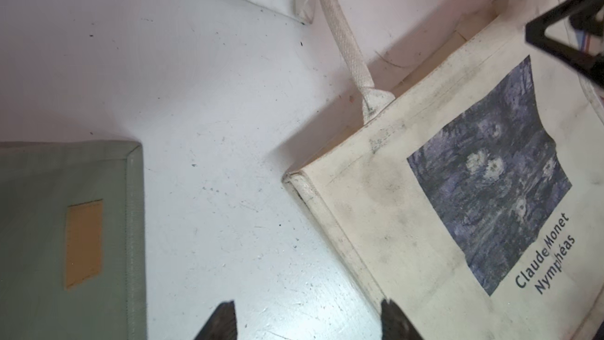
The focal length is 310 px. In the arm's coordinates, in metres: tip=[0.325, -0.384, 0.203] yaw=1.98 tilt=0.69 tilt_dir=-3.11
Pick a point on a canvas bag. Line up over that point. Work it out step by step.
Canvas bag: pixel (459, 181)
Going straight down, the gripper lands at: (245, 243)
Offset right in the image: about 0.207 m
Offset up in the image: about 0.051 m
Image right, in the arm's axes = (cos(yaw), sin(yaw)) = (cos(1.98), sin(1.98)) = (-0.398, 0.917)
Image up, in the arm's axes = (-sin(yaw), cos(yaw)) = (-0.917, -0.398)
Move = offset right * image right + offset up * image up = 0.207 * (-0.398, 0.917) + 0.051 * (-0.917, -0.398) = (-0.129, 0.170) m
Target = tip + move = (0.325, -0.384) + (-0.129, 0.170) = (0.196, -0.214) m
Distance to move = sqrt((-0.129)^2 + 0.170^2) = 0.213 m
Lined up before the move (within 0.02 m)? 0.213 >= 0.02, so no
